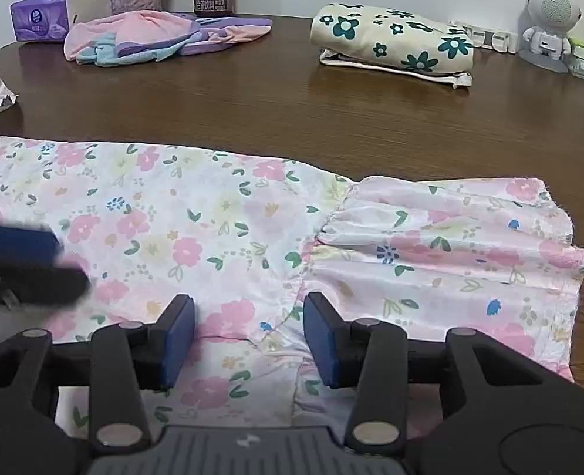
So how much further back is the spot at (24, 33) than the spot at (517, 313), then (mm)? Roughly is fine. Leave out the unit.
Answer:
385
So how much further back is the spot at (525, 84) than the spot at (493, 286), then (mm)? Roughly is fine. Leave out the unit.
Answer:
300
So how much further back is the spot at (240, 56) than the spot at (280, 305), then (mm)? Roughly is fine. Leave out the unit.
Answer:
286
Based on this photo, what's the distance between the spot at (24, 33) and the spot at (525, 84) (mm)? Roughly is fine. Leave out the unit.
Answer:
710
